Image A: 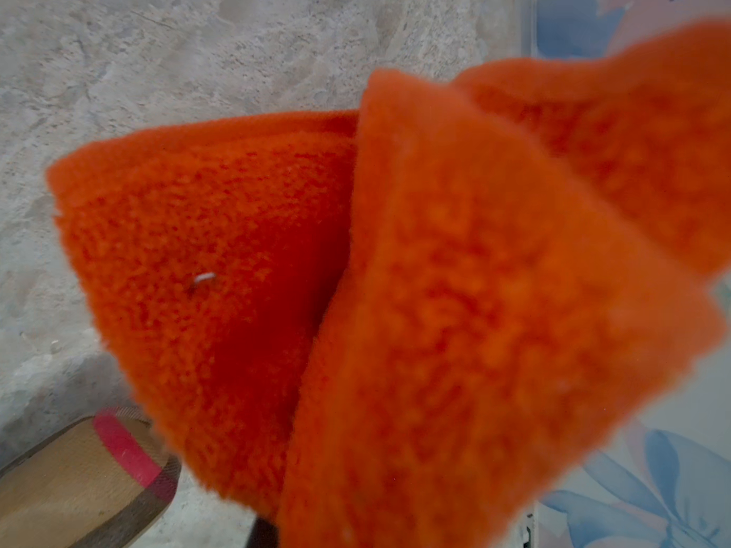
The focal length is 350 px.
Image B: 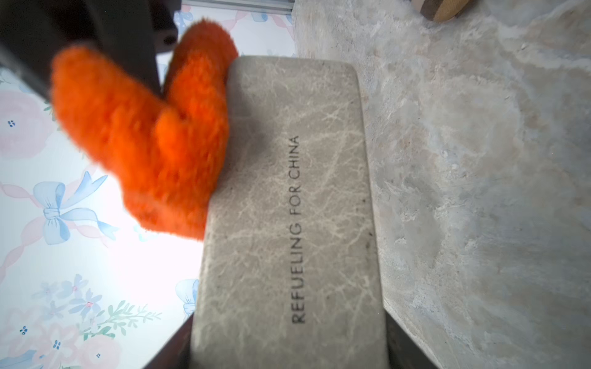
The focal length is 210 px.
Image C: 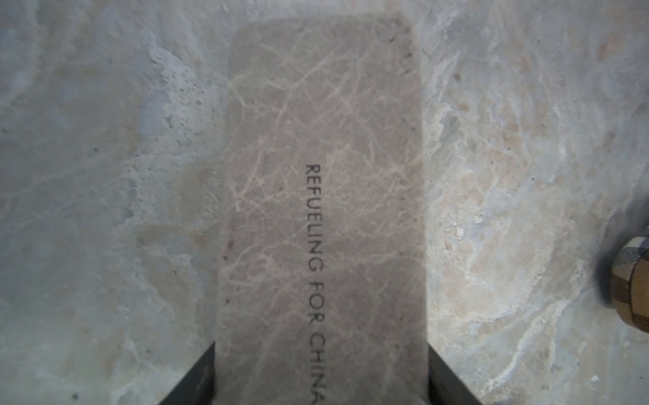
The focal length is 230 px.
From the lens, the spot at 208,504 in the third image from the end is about 8.0 in away.
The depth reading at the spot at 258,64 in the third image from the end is 6.9 in.
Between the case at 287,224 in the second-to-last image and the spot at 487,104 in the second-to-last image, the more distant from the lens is the spot at 487,104 in the second-to-last image.
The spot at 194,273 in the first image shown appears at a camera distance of 2.6 in.
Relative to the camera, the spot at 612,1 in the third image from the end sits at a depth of 9.6 in.
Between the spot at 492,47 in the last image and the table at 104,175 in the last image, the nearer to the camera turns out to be the table at 104,175 in the last image.
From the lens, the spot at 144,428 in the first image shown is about 6.2 in away.
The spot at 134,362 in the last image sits 4.0 in from the camera.
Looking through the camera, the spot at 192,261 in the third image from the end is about 2.6 in away.
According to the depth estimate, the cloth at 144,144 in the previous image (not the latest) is 2.5 in from the camera.
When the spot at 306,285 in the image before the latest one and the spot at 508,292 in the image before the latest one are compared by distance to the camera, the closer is the spot at 306,285 in the image before the latest one.
